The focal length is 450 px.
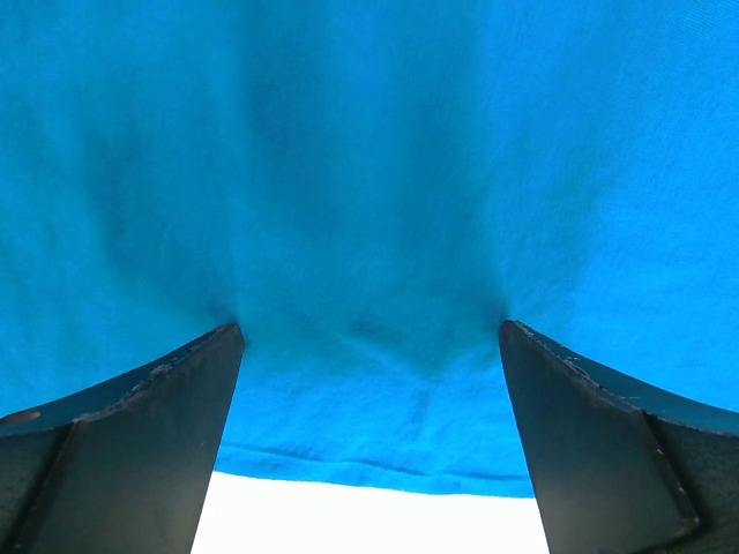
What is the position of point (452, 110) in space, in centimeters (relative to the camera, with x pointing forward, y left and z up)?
(11.4, -2.0, 4.3)

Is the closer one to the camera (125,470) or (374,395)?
(125,470)

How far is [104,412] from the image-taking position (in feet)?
0.26

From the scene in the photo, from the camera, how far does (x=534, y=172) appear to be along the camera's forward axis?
121 mm

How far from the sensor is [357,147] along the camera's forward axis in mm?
117

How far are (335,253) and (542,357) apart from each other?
2.44 inches

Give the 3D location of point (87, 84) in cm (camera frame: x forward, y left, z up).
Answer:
(10.9, 7.0, 4.8)

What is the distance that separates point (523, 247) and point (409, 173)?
0.04m

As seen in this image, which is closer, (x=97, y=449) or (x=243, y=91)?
(x=97, y=449)

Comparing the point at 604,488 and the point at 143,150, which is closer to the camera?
the point at 604,488

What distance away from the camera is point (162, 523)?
3.74 inches

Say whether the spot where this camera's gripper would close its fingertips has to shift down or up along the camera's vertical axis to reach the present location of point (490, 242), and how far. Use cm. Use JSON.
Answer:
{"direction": "up", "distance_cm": 2.8}

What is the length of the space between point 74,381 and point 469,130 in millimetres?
143

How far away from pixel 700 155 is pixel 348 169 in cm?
9.4

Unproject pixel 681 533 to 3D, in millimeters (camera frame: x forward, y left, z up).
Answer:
(66, -46, -37)

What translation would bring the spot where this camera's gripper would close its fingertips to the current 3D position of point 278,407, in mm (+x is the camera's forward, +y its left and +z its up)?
(2, 30, -25)

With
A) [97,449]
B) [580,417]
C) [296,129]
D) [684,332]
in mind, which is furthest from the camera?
[684,332]

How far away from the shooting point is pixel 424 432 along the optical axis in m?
0.16

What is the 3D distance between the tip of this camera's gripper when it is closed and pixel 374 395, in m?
0.02

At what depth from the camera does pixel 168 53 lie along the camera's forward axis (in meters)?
0.11

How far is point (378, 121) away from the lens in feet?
0.38

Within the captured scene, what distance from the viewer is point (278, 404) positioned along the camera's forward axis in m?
0.15

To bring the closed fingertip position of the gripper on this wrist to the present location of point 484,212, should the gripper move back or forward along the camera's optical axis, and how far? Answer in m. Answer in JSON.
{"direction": "back", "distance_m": 0.024}

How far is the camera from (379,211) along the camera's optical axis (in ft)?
0.41

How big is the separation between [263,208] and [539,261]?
8.0 cm

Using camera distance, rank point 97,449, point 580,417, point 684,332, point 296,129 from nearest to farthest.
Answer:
point 97,449, point 580,417, point 296,129, point 684,332

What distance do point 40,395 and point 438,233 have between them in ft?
0.45
